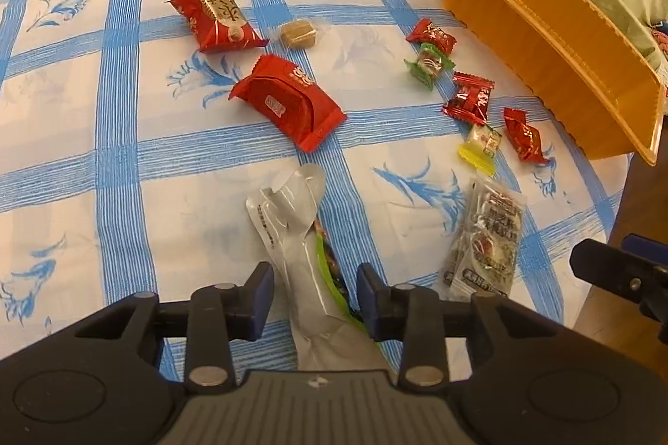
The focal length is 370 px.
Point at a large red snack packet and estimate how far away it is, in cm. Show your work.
Pixel: (276, 88)
Edges: (251, 73), (331, 130)
Apparent size = √((331 - 251)² + (130 - 73)²) = 98 px
Actual size ≈ 5.7 cm
Distance from the camera = focal length · actual size / apparent size = 370 · 5.7 / 98 = 21.5 cm
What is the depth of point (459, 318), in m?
0.09
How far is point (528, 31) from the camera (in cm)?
24.7
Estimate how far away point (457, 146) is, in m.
0.24
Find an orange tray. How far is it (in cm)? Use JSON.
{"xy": [607, 67], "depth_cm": 32.8}
